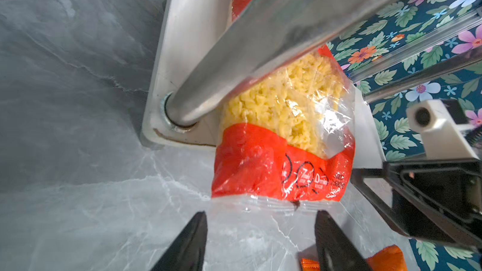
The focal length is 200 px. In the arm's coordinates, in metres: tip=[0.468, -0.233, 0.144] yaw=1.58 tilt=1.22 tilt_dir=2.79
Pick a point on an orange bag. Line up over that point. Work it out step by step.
Orange bag: pixel (387, 263)
Spot straight below the gripper: (163, 236)
Gap right in the image ~ 0.314 m
Gap up in the image ~ -0.024 m
Image right, in the arm's axes = (cos(yaw), sin(yaw)) = (cos(1.58), sin(1.58)) = (-0.009, 1.000)
Image up, in the arm's axes = (-sin(yaw), cos(yaw)) = (-1.000, -0.009)
Move = gap right * image right + gap up * image up = 0.314 * (-0.009, 1.000) + (-0.024) * (-1.000, -0.009) = (0.021, 0.314) m
Goal = tip + move = (0.468, -0.233) + (0.021, 0.314) = (0.489, 0.081) m
Distance to move = sqrt(0.021**2 + 0.314**2) = 0.315 m
Lined up to begin with (within 0.02 m)? 0.315 >= 0.02, so no
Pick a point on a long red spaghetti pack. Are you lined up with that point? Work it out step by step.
Long red spaghetti pack: pixel (285, 151)
Spot straight below the gripper: (163, 236)
Gap right in the image ~ 0.024 m
Gap up in the image ~ 0.042 m
Image right, in the arm's axes = (cos(yaw), sin(yaw)) = (cos(1.58), sin(1.58)) = (-0.009, 1.000)
Image up, in the arm's axes = (-sin(yaw), cos(yaw)) = (-1.000, -0.009)
Move = gap right * image right + gap up * image up = 0.024 * (-0.009, 1.000) + 0.042 * (-1.000, -0.009) = (-0.042, 0.024) m
Goal = tip + move = (0.468, -0.233) + (-0.042, 0.024) = (0.426, -0.209) m
Distance to move = sqrt((-0.042)**2 + 0.024**2) = 0.048 m
Lined up (within 0.02 m)? 0.048 >= 0.02, so no
